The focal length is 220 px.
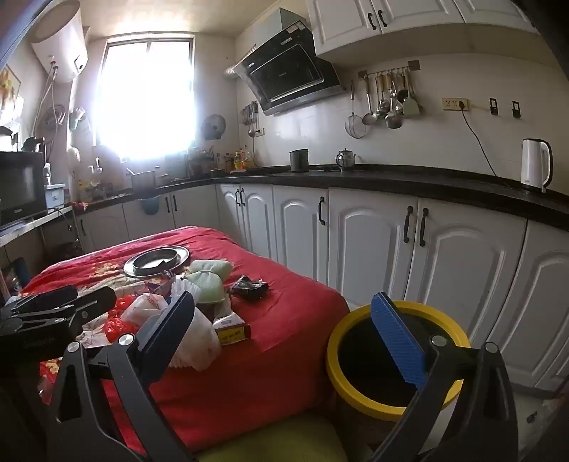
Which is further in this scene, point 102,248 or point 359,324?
point 102,248

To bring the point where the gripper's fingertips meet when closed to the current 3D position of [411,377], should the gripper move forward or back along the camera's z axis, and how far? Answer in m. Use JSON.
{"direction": "back", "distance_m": 0.067}

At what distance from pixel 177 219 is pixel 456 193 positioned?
5.939ft

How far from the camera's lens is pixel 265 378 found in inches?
9.38

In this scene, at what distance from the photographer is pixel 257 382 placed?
0.752 feet

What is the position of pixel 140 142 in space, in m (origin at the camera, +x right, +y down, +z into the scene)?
(-1.436, -0.919, 1.713)

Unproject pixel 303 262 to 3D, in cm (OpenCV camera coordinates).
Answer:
(11.1, 15.5, 115.6)

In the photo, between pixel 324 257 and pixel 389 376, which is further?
pixel 324 257

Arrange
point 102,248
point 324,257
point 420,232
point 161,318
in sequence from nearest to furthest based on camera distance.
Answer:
point 161,318 < point 420,232 < point 324,257 < point 102,248

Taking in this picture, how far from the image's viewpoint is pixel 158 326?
0.08m

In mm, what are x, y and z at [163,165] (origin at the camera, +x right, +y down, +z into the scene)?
(-1213, -690, 1911)

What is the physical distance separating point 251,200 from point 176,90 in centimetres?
172.9

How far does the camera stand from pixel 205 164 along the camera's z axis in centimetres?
215.3

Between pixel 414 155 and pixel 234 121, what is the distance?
203.8cm

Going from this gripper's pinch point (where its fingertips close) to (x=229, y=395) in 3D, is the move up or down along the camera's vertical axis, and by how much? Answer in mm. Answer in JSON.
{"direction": "down", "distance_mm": 157}

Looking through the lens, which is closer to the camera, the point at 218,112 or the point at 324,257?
the point at 324,257

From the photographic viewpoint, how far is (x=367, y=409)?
0.20 metres

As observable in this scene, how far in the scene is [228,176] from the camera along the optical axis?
1610 millimetres

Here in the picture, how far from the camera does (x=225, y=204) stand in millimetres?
1756

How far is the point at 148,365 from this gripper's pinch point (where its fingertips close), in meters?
0.09

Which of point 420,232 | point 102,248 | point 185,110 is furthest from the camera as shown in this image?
point 185,110

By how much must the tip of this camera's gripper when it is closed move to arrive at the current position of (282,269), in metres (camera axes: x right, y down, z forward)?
(-0.002, 0.044, 0.356)

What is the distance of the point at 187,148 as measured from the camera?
204.0 cm

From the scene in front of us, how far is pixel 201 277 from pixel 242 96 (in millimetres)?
2504

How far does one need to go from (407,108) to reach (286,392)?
1287 millimetres

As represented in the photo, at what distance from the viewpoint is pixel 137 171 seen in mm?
1745

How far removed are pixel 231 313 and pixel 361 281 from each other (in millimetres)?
708
